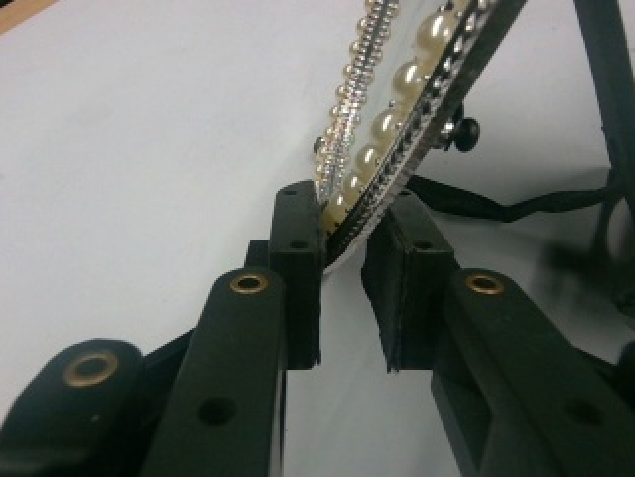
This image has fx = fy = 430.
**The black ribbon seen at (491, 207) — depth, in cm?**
16.4 cm

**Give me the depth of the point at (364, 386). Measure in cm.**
13.0 cm

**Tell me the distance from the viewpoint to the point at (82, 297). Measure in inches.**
6.3 in

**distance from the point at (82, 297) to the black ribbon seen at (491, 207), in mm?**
158 mm

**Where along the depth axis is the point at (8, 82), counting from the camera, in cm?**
26.5 cm

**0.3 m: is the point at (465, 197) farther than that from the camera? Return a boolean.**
false

